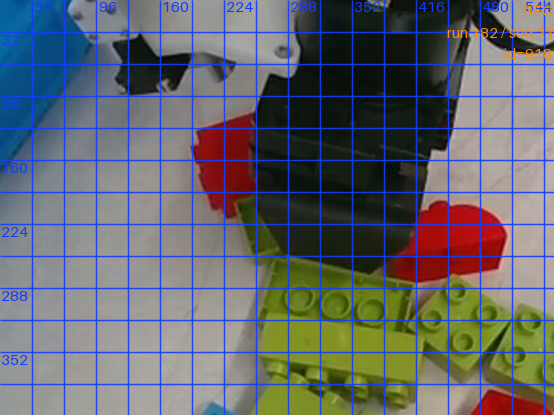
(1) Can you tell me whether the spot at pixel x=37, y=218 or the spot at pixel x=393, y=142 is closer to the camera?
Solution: The spot at pixel x=393, y=142.
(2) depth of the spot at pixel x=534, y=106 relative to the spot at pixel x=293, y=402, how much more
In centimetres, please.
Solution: Around 8.9 cm.
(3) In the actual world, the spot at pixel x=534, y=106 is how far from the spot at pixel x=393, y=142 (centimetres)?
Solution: Around 15.9 cm.
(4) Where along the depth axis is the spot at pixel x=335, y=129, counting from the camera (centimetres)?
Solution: Around 24.3 cm.
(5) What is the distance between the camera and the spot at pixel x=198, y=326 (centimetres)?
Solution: Around 33.5 cm.
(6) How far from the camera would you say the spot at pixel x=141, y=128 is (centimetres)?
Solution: Around 39.7 cm.
